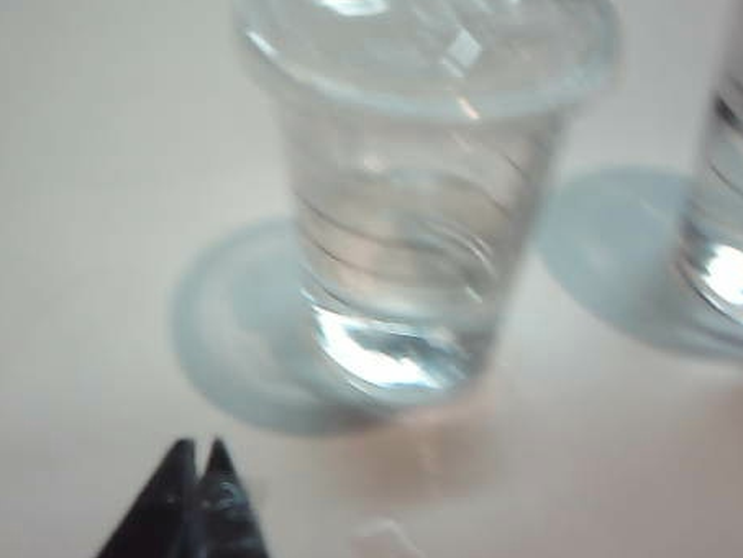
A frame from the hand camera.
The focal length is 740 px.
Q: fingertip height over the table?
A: Roughly 12.7 centimeters
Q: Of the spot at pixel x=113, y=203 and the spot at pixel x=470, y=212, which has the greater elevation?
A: The spot at pixel x=470, y=212
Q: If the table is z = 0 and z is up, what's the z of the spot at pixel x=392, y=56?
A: Roughly 12.2 centimeters
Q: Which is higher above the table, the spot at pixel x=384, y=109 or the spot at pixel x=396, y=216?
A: The spot at pixel x=384, y=109
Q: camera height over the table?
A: Roughly 21.5 centimeters
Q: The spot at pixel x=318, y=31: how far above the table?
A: Roughly 12.5 centimeters
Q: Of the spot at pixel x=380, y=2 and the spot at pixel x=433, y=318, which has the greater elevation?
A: The spot at pixel x=380, y=2
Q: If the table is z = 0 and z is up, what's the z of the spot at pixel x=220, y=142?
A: Roughly 0.0 centimeters
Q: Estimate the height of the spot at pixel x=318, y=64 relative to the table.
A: Roughly 12.4 centimeters
